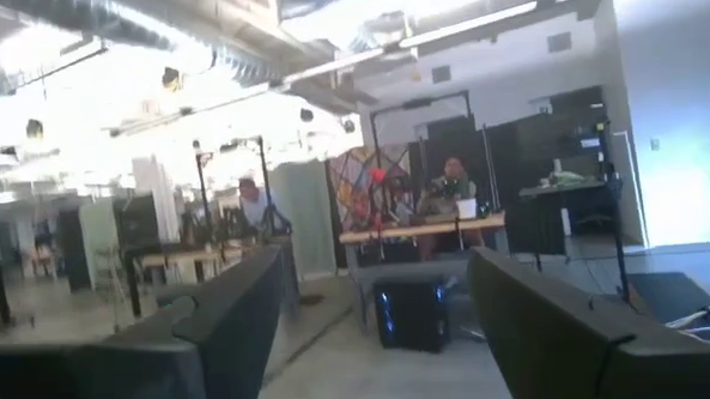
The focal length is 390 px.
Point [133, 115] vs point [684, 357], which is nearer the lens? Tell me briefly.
It's point [684, 357].
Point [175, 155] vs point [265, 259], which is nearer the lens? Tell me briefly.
It's point [265, 259].
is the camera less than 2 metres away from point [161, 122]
No.
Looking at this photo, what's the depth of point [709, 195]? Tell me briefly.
Its depth is about 3.81 metres.
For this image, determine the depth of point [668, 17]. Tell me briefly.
Maybe 3.82 metres.
